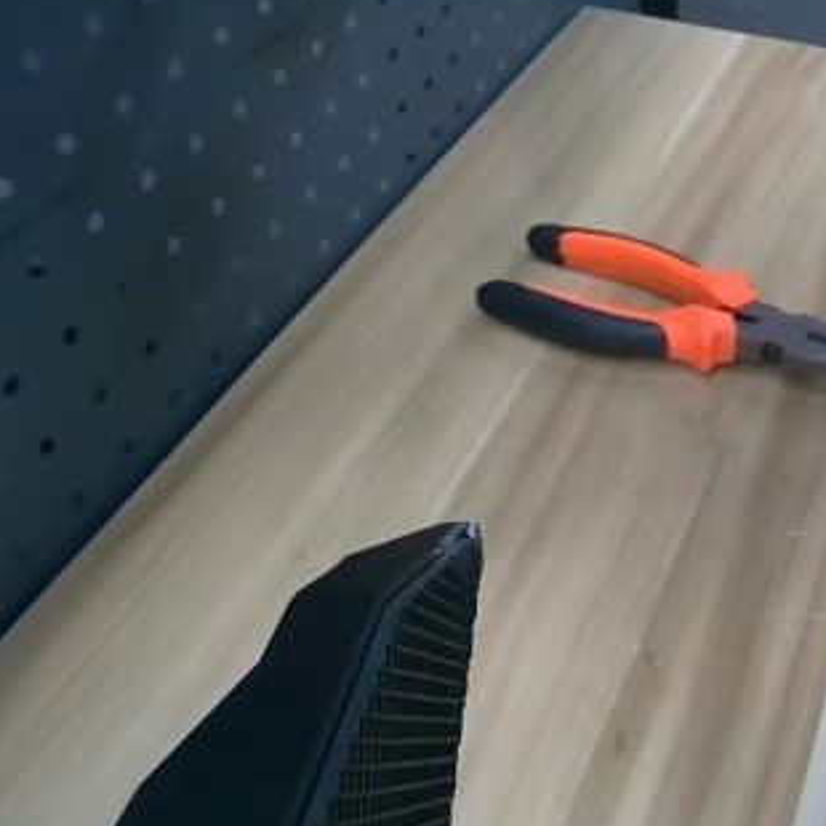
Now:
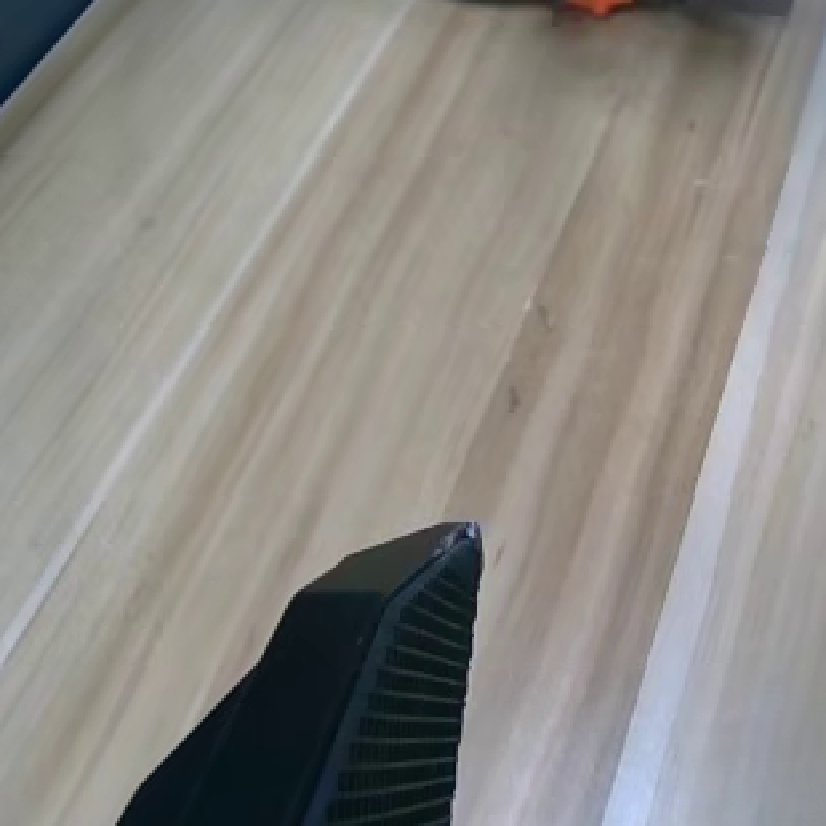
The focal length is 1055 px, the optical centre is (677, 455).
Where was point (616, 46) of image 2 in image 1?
[718, 403]
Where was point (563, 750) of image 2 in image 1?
out of view
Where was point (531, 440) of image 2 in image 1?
[635, 785]
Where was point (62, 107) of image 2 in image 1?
[235, 443]
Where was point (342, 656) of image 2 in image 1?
on the gripper
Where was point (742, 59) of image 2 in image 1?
out of view
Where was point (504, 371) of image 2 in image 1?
[612, 714]
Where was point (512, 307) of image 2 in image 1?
[621, 651]
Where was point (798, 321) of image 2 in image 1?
out of view
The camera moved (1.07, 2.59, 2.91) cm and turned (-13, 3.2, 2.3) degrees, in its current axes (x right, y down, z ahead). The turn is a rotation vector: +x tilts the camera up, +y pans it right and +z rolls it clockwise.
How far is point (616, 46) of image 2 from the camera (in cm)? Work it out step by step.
In image 1: (718, 403)
Lens distortion: small
With the camera's turn undone = (718, 403) rotated by (13, -3.2, -2.3) degrees = (652, 156)
Parallax in y = 156 - 46 = 110 px
Pixels from centre = 156 - 455 = -299 px
Depth = (focal length * move down - pixels from centre * move ahead) / parallax = (1055 * 2.59 - (-299) * 2.91) / 110 = (2732.45 - (-870.09)) / 110 = 3602.54 / 110 = 32.8 cm
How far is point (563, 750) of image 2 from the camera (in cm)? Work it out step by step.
In image 1: out of view, so can't triangulate
Estimated depth ~ 21.1 cm
